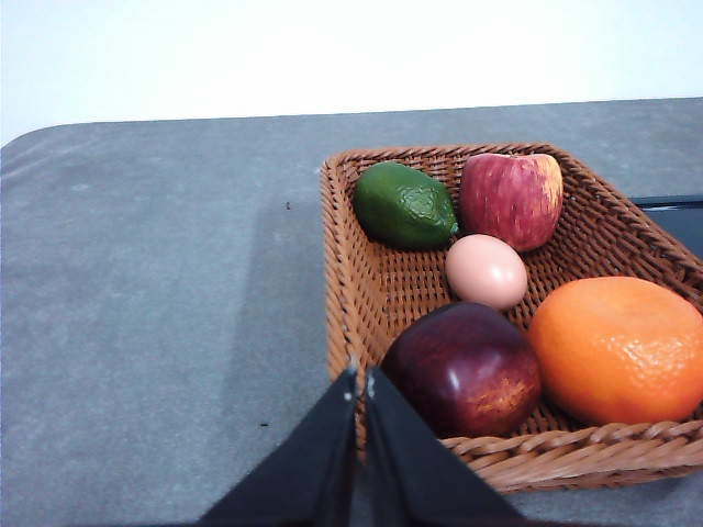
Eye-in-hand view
Prompt: What's your best estimate of how long the green avocado is? [m] Roughly is fine.
Response: 0.08m

Prompt: Width of the green avocado please. [m] Roughly is fine.
Response: 0.06m

Prompt: Any idea how far the green avocado seen at column 405, row 204 is from the egg seen at column 486, row 271? [m] Roughly is fine.
Response: 0.08m

Prompt: Hey, which is nearer the camera, the dark red apple or the egg?
Response: The dark red apple

